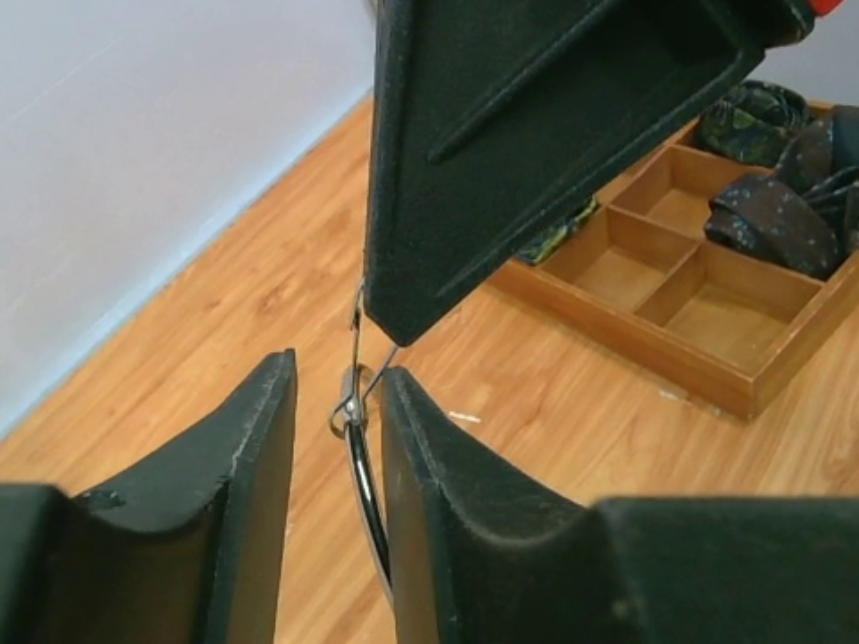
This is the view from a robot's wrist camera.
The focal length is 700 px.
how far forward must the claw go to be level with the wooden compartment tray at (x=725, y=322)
0.227 m
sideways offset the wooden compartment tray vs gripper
right by 0.276 m
